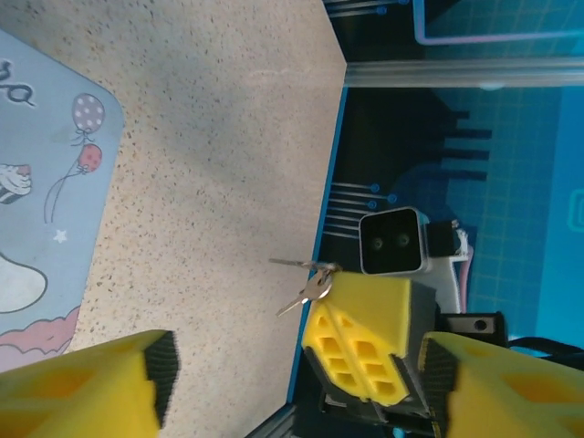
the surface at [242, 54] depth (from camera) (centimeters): 39.4
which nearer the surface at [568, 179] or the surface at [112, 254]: surface at [112, 254]
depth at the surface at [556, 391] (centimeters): 6.6
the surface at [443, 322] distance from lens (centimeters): 19.3
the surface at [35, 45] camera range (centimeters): 20.2
